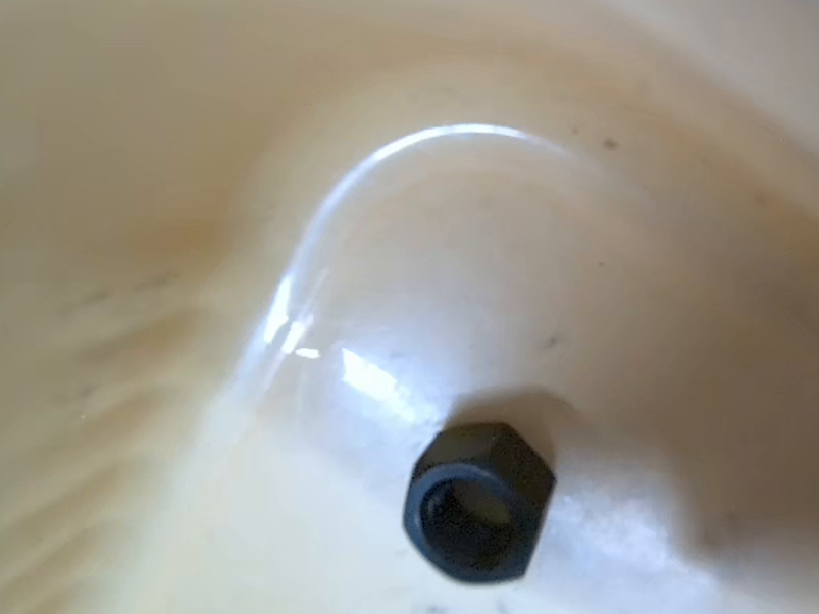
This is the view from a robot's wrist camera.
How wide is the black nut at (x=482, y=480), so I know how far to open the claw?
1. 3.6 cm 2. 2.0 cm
2. 2.0 cm
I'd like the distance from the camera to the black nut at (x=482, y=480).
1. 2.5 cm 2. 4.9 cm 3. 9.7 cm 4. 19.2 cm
3. 9.7 cm
